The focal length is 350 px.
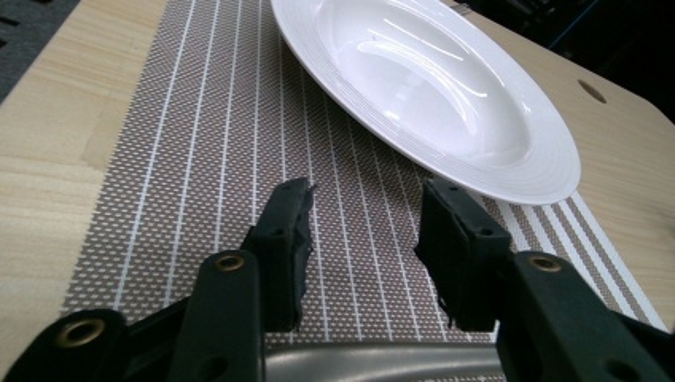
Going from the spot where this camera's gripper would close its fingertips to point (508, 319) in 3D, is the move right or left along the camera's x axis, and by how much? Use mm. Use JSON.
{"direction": "right", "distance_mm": 26}

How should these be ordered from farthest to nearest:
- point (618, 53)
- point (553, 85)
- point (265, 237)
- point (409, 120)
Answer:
point (618, 53) → point (553, 85) → point (409, 120) → point (265, 237)

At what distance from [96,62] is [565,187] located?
230 millimetres

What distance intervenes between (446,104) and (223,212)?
0.599 feet

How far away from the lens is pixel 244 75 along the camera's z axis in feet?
0.581

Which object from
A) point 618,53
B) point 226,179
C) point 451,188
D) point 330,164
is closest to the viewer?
point 451,188

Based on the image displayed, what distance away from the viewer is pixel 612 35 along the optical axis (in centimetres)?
141.3

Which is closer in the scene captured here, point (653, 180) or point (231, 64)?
point (231, 64)

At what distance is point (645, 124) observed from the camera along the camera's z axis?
50.5 cm

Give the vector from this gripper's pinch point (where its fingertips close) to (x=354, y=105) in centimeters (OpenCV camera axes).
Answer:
(-0.3, -4.2, 2.8)

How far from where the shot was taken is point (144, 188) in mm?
119

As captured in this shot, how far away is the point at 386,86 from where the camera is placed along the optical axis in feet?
0.736

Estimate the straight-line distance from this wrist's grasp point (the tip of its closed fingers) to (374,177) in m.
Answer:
0.064

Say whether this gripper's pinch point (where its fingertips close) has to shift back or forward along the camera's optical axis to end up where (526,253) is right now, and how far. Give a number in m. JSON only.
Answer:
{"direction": "back", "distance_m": 0.042}

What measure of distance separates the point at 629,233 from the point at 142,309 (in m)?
0.328

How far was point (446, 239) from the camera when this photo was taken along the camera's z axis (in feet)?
0.283

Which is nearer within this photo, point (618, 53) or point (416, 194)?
point (416, 194)

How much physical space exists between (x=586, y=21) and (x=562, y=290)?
2453 mm

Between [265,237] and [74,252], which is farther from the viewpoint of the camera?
[74,252]

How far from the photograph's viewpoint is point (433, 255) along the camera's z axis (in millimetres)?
94

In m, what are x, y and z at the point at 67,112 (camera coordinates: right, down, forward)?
(-0.097, -0.028, 0.123)

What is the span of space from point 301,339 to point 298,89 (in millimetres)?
130

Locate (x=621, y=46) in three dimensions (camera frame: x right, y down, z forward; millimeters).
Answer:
(1140, -580, 1378)

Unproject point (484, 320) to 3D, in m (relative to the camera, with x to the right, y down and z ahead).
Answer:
(0.034, 0.030, 0.080)

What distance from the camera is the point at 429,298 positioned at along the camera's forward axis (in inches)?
5.69

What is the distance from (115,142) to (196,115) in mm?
34

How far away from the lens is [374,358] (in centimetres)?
11.4
